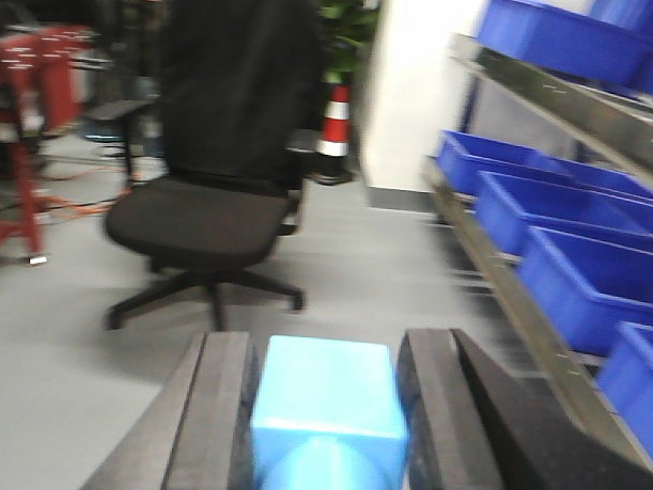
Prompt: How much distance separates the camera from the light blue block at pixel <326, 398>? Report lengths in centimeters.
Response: 10.2

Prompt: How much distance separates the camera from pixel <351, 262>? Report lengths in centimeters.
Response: 212.6

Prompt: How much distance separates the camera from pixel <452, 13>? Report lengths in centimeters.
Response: 212.3

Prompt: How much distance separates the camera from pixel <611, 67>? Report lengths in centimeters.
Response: 161.6

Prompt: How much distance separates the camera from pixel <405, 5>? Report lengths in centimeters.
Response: 213.8

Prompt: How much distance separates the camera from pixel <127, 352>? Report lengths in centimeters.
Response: 156.4

